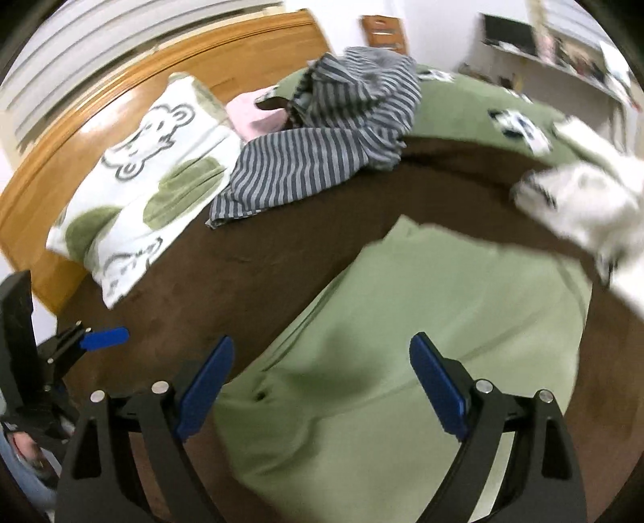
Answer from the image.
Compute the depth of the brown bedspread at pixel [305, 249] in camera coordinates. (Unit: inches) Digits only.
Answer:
13.9
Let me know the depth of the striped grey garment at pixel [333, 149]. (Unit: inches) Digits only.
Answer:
15.2
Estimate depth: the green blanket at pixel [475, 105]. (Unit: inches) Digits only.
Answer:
11.8
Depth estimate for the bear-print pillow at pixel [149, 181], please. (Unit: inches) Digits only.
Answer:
19.2
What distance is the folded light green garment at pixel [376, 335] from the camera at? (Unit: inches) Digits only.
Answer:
8.1
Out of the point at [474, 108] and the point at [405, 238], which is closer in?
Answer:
point at [405, 238]
